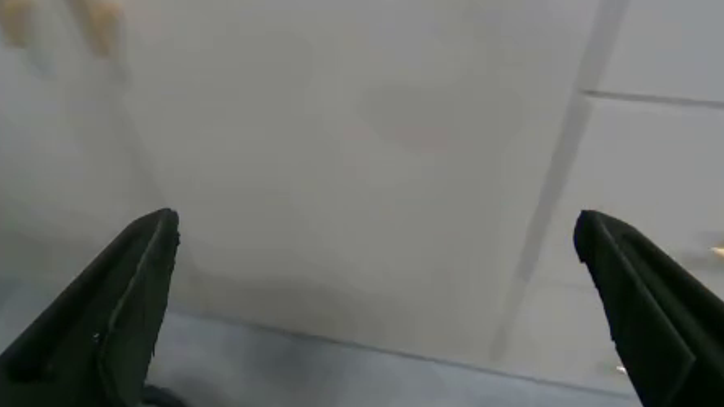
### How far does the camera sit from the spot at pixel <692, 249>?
0.514 m

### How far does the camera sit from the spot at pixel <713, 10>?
0.349 m

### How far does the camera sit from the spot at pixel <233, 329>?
0.832 m

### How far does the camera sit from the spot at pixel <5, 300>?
0.857 m

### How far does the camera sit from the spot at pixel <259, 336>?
0.825 m

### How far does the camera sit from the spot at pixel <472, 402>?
0.761 m

